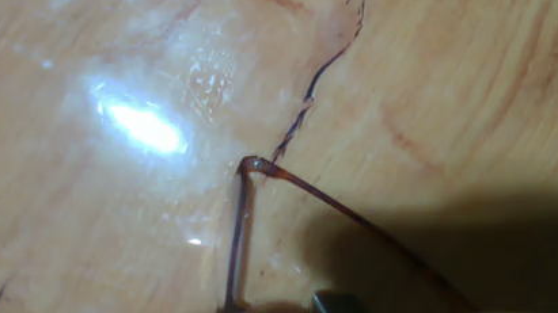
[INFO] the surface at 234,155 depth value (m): 0.234
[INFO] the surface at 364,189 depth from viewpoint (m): 0.238
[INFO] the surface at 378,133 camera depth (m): 0.239
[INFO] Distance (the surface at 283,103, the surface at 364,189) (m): 0.045
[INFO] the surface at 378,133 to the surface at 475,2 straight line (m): 0.062
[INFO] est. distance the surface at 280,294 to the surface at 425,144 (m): 0.080
